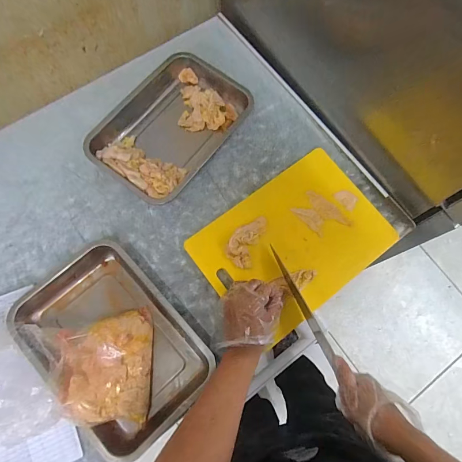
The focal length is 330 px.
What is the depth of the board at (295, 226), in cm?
61.9
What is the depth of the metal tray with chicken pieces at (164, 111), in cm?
67.0
